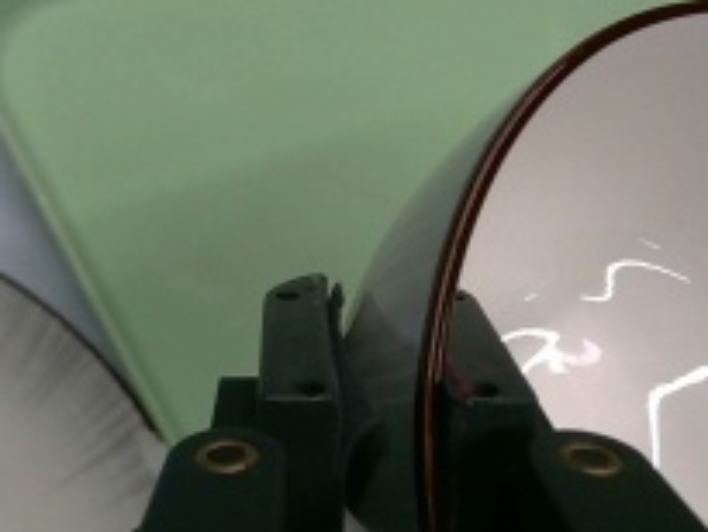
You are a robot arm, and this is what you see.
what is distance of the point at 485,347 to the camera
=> ~9.5cm
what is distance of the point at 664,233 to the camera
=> ~18.9cm
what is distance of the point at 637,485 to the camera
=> ~7.3cm
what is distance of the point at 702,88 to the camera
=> ~16.5cm
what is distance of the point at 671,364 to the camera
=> ~19.4cm
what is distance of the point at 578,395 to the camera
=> ~18.7cm
